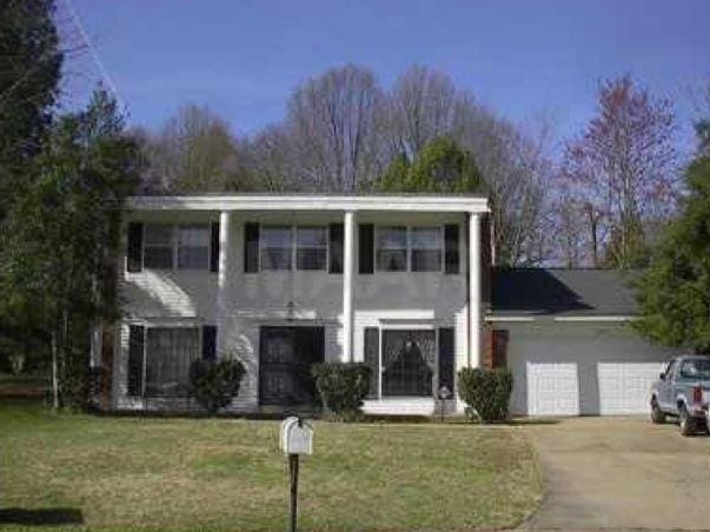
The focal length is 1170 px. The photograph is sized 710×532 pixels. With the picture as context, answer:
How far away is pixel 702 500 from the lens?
1451 cm

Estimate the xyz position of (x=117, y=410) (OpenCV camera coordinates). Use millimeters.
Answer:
(-5951, 3609, 29373)

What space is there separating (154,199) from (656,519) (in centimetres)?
1914

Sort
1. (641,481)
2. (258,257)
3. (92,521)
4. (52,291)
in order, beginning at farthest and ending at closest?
(258,257)
(52,291)
(641,481)
(92,521)

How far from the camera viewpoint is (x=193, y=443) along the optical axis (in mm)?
19582

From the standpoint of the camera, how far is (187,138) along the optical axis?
56.2 meters

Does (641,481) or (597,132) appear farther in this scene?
(597,132)

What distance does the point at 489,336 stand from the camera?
100ft

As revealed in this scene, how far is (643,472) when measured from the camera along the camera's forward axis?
17.1 m

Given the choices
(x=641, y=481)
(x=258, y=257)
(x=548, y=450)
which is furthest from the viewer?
(x=258, y=257)

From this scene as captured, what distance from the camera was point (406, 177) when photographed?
148 feet

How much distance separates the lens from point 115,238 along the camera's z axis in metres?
28.1

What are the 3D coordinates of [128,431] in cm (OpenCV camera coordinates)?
(-417, 305, 2165)

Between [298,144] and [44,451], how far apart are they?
117 ft

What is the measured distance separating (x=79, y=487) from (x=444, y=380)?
16.4m

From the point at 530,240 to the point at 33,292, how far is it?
29.1 metres

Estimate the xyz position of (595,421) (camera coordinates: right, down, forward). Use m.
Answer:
(5.60, 3.64, 27.35)

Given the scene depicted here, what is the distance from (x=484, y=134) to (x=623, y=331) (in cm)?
2206

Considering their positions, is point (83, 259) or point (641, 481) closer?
point (641, 481)

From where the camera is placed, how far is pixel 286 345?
30471mm

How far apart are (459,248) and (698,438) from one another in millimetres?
9760

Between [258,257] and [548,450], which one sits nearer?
[548,450]

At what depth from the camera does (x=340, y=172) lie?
51.9m
